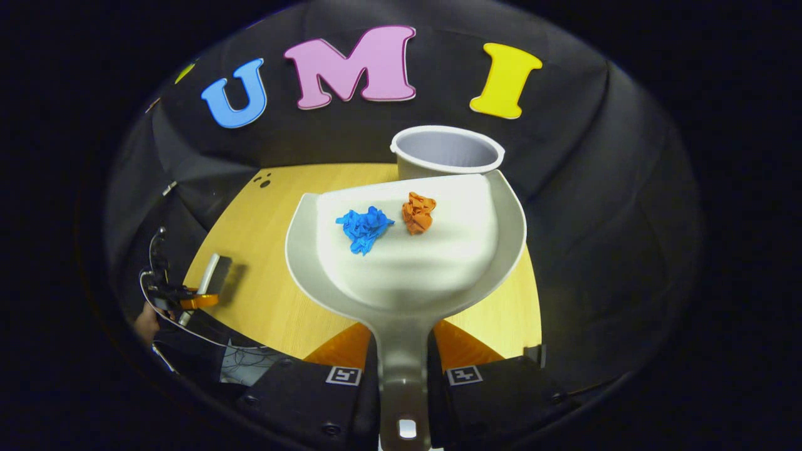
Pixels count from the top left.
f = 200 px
The camera sees the blue scrap at (366,226) at a depth of 17cm.
A gripper closing on the orange scrap at (416,210) needs an opening of about 3cm.
The dustpan appears at a camera distance of 16cm.
